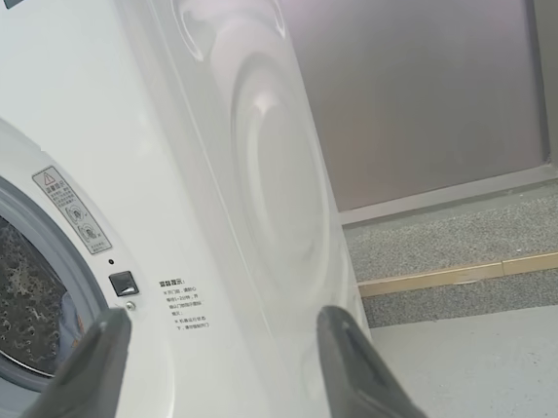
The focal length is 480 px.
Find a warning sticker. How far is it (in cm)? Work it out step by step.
Location: (48, 177)
Edge pixels: (42, 171), (104, 250)
Size in the image = sqrt((104 - 42)**2 + (250 - 171)**2) = 100 px
Actual size ~ 7.9 cm
Distance = focal length * actual size / size in the image = 480 * 7.9 / 100 = 37.9 cm
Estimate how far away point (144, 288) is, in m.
0.402
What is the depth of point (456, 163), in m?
1.112
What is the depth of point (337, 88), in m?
1.110
